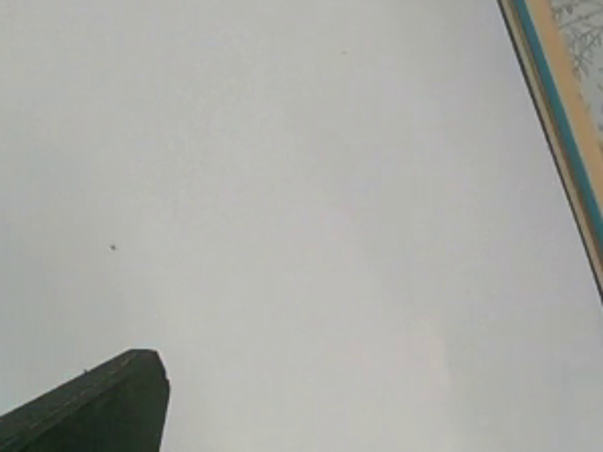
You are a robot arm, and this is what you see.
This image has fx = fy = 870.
The spot at [335, 265] lies at roughly 41.4 cm from the camera.
From where the picture was taken, the spot at [450, 396] is about 41.1 cm away.
The range from the camera to the spot at [487, 57] is 46.7 cm.
The camera's distance to the spot at [483, 19] comes out to 47.2 cm.
Measured from the camera, the spot at [335, 144] is 43.1 cm away.
Checking the spot at [117, 398] against the spot at [547, 277], the one with less depth is the spot at [117, 398].
The 3D distance between the spot at [487, 57] and the spot at [335, 265] comes to 14.9 cm.
